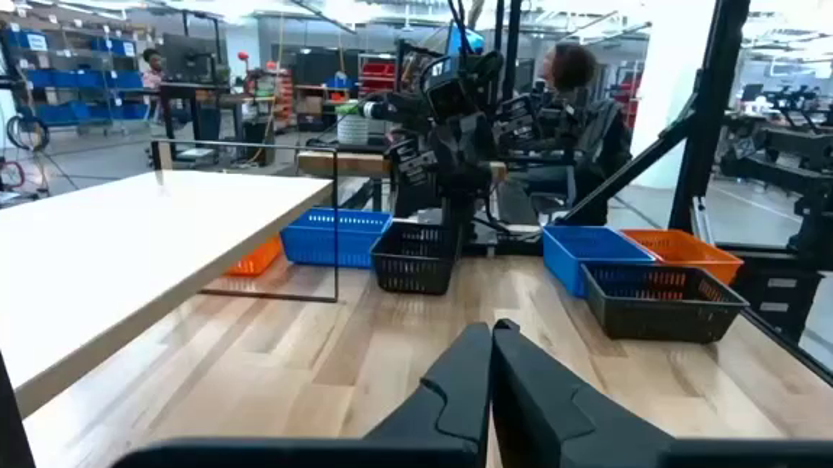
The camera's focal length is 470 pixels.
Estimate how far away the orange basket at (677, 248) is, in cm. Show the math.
True size: about 16.6 cm
Edges: (623, 232), (737, 268)
Apparent size = sqrt((737 - 623)^2 + (268 - 232)^2) = 120 px
Distance from the camera = focal length * true size / apparent size = 470 * 16.6 / 120 = 65.0 cm
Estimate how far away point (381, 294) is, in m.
0.589
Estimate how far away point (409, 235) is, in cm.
68.6
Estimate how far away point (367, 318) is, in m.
0.527
